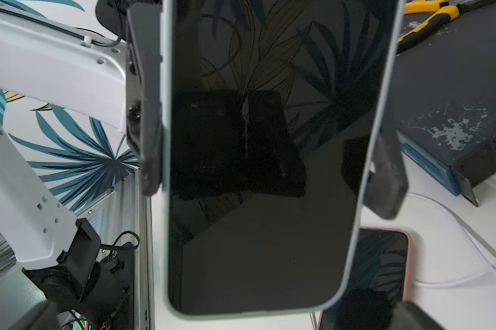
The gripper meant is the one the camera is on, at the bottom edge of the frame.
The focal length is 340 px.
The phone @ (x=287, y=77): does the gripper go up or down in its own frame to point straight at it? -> up
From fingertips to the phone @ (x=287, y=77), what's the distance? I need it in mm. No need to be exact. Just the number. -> 68
